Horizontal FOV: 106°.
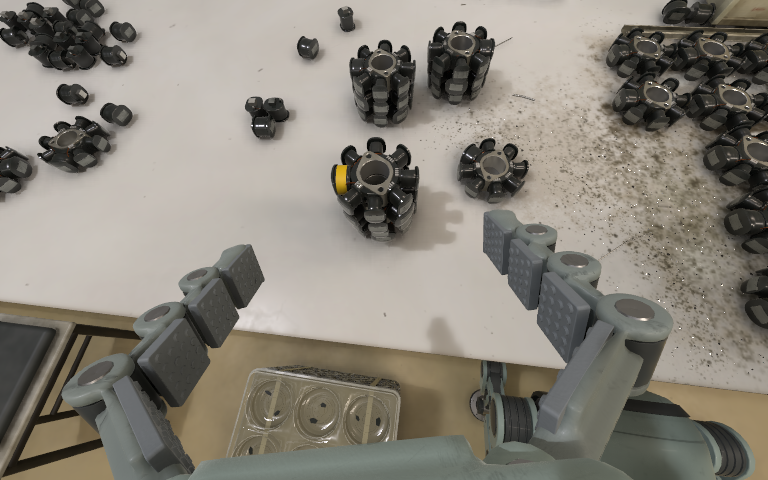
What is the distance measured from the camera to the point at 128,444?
0.061 meters

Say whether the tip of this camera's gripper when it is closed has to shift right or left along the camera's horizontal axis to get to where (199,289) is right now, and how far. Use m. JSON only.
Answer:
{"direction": "left", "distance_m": 0.064}

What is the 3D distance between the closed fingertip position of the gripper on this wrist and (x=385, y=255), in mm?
212

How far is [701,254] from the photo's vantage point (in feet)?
1.119

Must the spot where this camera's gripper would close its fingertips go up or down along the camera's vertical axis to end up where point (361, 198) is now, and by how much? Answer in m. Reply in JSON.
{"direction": "up", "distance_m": 0.044}

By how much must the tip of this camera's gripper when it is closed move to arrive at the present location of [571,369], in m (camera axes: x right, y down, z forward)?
(0.048, 0.024, -0.087)

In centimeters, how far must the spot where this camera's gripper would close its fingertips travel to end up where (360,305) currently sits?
20.4

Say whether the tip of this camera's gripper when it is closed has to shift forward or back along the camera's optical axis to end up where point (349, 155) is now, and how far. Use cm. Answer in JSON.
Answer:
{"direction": "forward", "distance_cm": 14.7}

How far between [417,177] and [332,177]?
8.3 centimetres

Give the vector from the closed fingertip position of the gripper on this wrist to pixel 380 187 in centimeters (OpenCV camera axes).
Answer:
(0.4, -5.4, 12.9)

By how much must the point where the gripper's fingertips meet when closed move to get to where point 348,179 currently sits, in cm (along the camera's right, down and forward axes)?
(-2.7, -6.3, 13.4)

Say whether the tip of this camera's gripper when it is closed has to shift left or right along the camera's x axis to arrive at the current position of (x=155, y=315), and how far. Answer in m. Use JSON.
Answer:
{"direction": "left", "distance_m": 0.071}

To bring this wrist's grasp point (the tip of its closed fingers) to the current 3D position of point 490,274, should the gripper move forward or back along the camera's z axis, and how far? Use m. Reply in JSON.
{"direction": "forward", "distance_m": 0.195}

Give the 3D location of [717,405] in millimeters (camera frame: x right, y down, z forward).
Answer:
(1056, 524, 919)

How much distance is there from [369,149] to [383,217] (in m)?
0.085

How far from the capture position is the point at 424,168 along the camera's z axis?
1.330ft

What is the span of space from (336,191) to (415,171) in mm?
81

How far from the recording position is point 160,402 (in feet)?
0.299

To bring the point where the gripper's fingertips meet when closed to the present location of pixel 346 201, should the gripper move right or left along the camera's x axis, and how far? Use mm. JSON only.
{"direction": "left", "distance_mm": 28}

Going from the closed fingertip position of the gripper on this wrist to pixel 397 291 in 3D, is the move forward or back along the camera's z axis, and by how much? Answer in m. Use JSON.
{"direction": "forward", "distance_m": 0.194}
